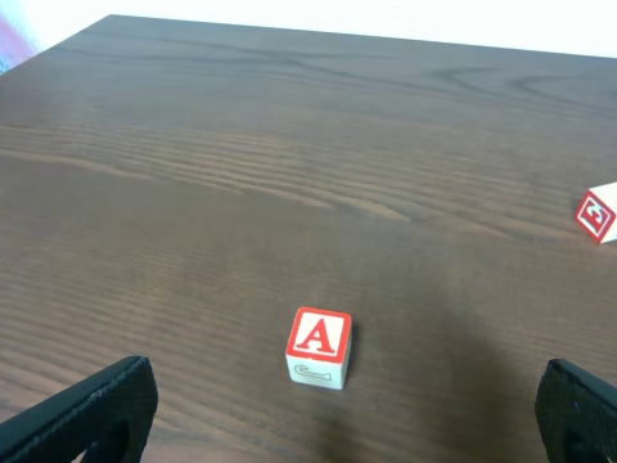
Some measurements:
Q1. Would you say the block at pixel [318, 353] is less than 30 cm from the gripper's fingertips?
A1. yes

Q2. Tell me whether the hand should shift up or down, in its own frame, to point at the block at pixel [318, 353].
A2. down

